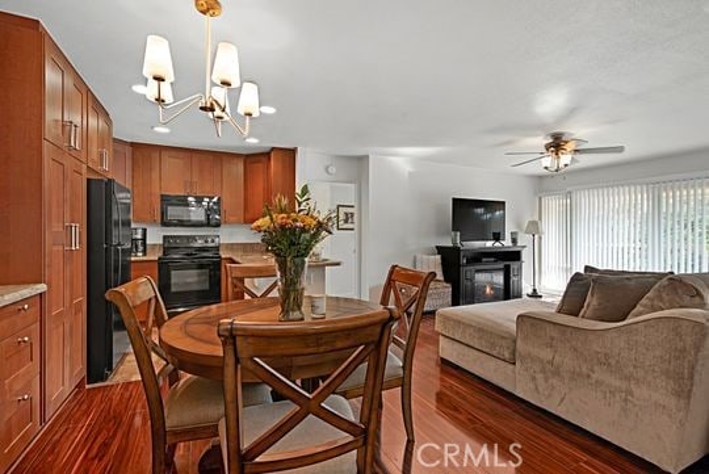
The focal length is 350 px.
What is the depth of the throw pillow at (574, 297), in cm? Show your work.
Edges: (584, 273), (567, 315)
Real span ~ 30.4 cm
Apparent span = sqrt((584 - 567)**2 + (315 - 273)**2) = 45 px
Depth = focal length * real span / apparent span = 350 * 30.4 / 45 = 236.4 cm
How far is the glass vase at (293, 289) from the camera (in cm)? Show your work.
Edges: (291, 257), (291, 321)
Real span ~ 30.6 cm
Apparent span = 321 - 257 = 64 px
Depth = focal length * real span / apparent span = 350 * 30.6 / 64 = 167.3 cm
